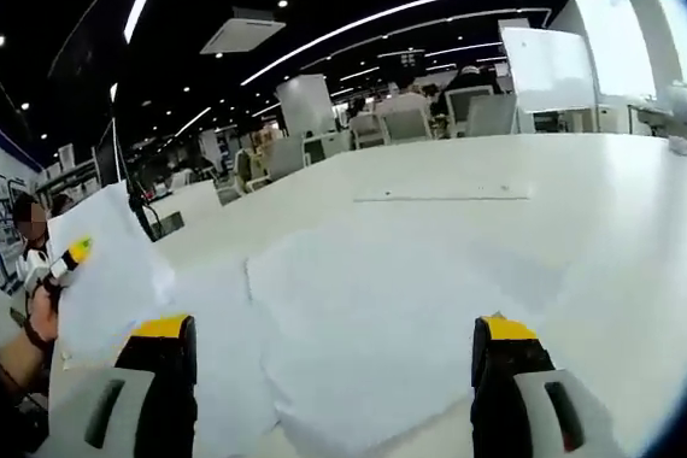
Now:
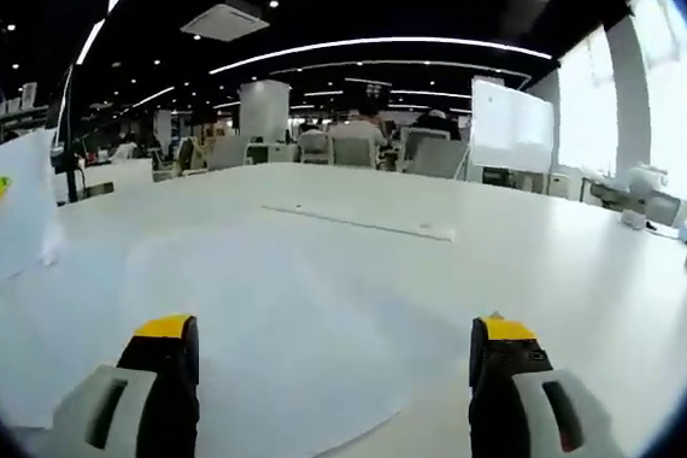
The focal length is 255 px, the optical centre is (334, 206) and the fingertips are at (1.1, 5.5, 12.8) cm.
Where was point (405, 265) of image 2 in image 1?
[498, 227]
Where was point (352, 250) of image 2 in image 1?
[450, 223]
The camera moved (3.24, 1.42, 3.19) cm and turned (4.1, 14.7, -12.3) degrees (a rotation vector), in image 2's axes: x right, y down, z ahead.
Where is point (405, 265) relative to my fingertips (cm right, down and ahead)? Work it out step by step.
Match in image 1: (498, 227)
Lens distortion: too large to triangulate
Depth ≈ 23.3 cm
Right of the camera ≈ 6.8 cm
Down from the camera ≈ 5.7 cm
Offset = (right, down, depth) - fingertips = (6.8, 5.7, 23.3) - (1.1, 5.5, 12.8) = (5.7, 0.2, 10.5) cm
Is that point where the fingertips would close? no
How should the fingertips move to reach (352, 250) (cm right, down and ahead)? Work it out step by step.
Match in image 1: (450, 223)
Lens distortion: too large to triangulate
Depth ≈ 26.3 cm
Right of the camera = (x - centre x) · depth / focal length = (352 - 334) · 26.3 / 255 = 1.9 cm
Down from the camera = (y - centre y) · depth / focal length = (250 - 206) · 26.3 / 255 = 4.5 cm
Offset = (right, down, depth) - fingertips = (1.9, 4.5, 26.3) - (1.1, 5.5, 12.8) = (0.8, -1.0, 13.5) cm
Is that point where the fingertips would close? no
